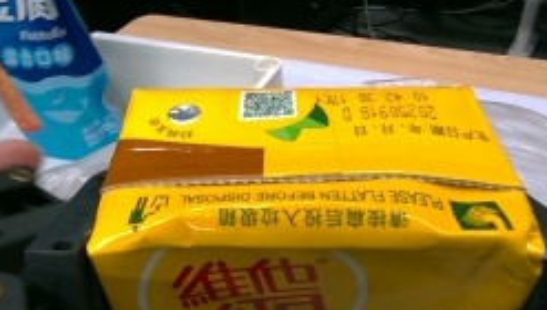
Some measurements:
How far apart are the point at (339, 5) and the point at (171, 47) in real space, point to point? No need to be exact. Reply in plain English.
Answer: The vector from the point at (339, 5) to the point at (171, 47) has a length of 163cm.
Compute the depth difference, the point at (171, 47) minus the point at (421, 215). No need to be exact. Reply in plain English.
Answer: From the viewpoint, the point at (171, 47) is farther than the point at (421, 215) by approximately 32cm.
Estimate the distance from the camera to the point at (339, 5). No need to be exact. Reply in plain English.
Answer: The z-distance from the camera to the point at (339, 5) is 190cm.
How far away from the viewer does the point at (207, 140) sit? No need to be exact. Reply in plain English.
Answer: The point at (207, 140) lies at roughly 7cm from the camera.
